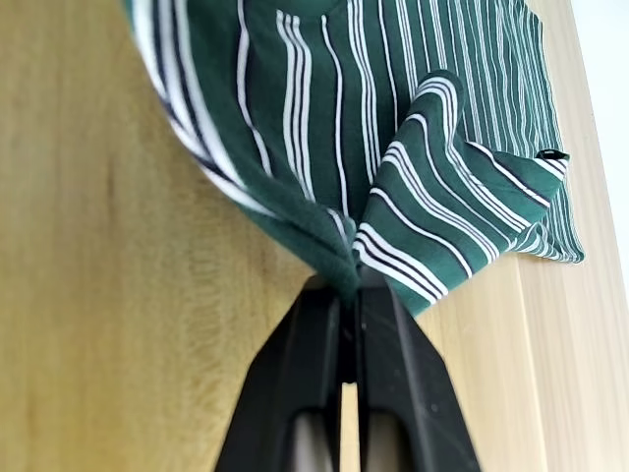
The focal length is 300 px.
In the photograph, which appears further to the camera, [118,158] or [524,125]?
[524,125]

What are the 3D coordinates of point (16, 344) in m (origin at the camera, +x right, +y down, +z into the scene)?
(-0.089, 0.027, 0.086)

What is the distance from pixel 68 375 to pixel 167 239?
52mm

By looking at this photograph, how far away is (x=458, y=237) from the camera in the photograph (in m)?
0.177

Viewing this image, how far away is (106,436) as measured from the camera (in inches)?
3.81

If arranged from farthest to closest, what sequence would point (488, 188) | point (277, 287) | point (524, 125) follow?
point (524, 125) → point (488, 188) → point (277, 287)

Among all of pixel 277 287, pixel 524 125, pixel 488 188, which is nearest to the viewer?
pixel 277 287

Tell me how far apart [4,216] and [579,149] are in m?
0.594

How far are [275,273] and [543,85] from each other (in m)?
0.420

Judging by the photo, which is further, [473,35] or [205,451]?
[473,35]

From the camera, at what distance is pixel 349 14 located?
0.518 ft

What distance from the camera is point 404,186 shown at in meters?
0.159

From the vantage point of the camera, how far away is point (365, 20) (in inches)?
6.50

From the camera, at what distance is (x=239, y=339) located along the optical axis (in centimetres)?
12.2

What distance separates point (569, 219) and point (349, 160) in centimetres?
35.8

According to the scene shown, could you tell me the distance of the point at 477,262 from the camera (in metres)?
0.187

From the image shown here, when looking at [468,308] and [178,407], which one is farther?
[468,308]

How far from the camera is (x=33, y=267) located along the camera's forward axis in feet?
0.295

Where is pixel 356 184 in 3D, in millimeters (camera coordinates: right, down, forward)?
(19, -35, 152)

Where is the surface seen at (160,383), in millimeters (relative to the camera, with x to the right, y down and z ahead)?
(-56, 47, 107)

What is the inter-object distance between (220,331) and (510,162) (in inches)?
8.40

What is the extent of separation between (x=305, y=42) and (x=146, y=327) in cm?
14.2

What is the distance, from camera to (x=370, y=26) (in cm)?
16.7
